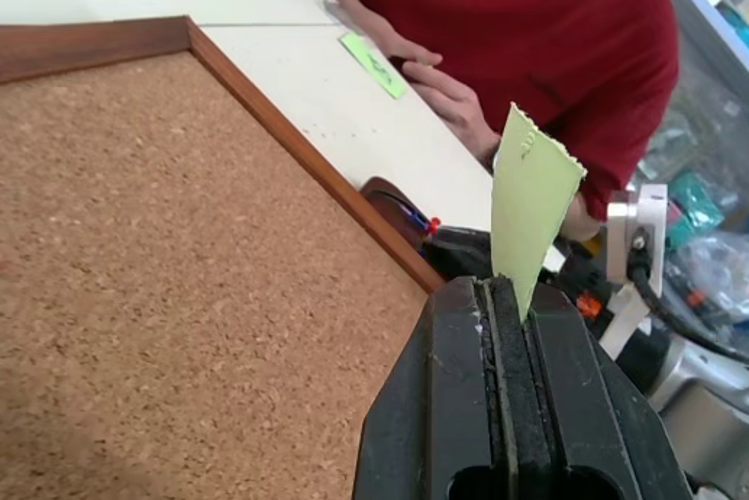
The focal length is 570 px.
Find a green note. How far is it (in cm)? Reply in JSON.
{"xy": [361, 50], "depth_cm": 58.0}
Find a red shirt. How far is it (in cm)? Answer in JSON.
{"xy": [574, 47], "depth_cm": 69.1}
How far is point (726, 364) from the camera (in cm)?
30.0
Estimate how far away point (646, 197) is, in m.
0.282
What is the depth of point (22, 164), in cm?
16.8
